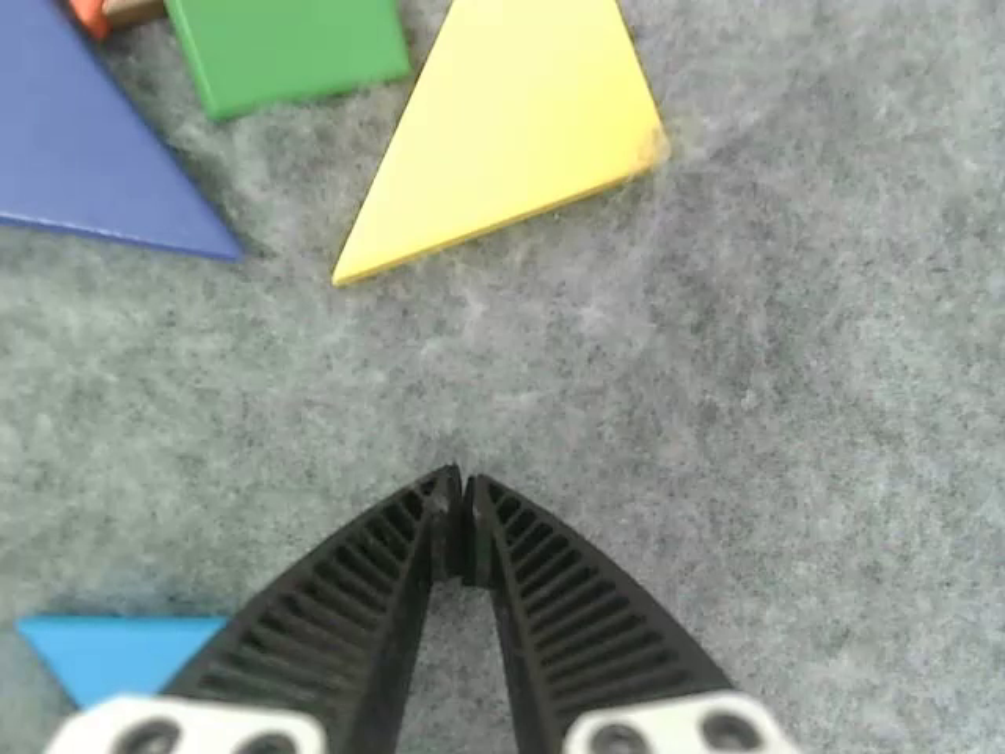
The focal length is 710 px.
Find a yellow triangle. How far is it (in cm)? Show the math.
Position in the image: (518, 128)
Edge pixels: (437, 36), (506, 225)
Span in the image = √((506 − 437)² + (225 − 36)²) = 201 px
Actual span ≈ 3.6 cm
Distance from the camera = focal length × actual span ÷ span in the image = 710 × 3.6 ÷ 201 = 12.7 cm
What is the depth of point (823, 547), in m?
0.155
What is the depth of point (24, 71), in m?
0.109
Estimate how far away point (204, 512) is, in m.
0.124
